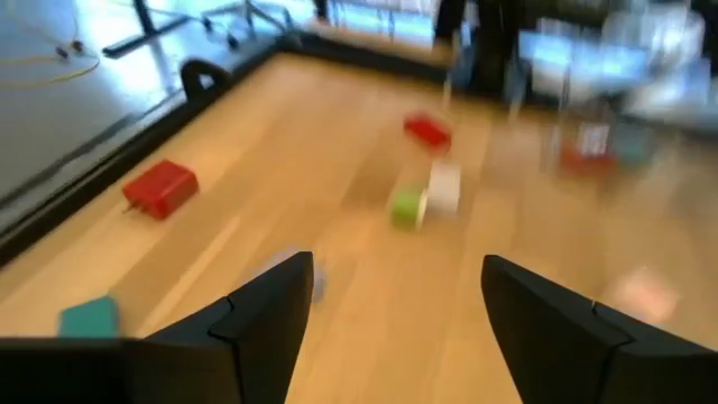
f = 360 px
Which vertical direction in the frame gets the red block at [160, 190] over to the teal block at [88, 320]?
down
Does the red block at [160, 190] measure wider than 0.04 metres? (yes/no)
yes
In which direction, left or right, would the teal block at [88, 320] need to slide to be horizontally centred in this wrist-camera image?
right
